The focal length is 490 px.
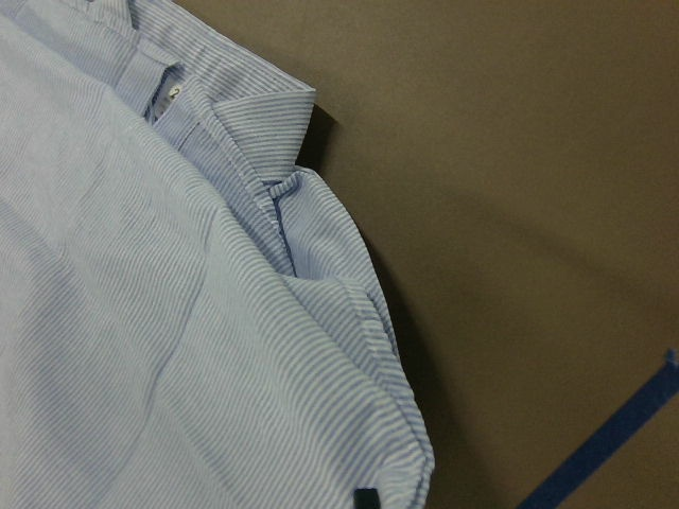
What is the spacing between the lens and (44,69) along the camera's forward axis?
299 millimetres

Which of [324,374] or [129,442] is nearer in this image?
[324,374]

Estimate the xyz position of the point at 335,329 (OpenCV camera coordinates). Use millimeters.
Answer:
(-2, 30, 193)

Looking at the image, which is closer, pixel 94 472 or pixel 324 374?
pixel 324 374

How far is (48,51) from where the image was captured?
0.30 m

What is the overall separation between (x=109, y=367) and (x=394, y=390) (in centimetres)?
15.2

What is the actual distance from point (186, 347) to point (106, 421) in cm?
6.4

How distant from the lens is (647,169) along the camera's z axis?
0.668ft

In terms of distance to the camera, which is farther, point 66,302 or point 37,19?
point 37,19

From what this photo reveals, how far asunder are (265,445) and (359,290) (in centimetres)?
7.1

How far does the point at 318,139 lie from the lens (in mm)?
254

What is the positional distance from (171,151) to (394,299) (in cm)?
13.2

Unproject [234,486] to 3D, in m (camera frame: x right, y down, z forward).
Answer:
(-0.043, 0.096, 0.201)

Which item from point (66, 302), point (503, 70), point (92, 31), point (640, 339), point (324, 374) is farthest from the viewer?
point (92, 31)

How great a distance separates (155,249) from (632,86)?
0.753 ft

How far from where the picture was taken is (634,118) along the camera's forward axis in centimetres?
20.7

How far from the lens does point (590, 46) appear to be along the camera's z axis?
8.53 inches

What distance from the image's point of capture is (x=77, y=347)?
256 millimetres

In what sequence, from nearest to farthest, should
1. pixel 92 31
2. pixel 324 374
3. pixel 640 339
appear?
pixel 324 374 → pixel 640 339 → pixel 92 31

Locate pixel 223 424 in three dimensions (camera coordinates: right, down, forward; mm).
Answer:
(-50, 73, 208)

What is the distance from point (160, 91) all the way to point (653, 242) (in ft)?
0.85

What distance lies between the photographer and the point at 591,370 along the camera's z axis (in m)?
0.20

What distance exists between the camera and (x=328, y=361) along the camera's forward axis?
178 millimetres
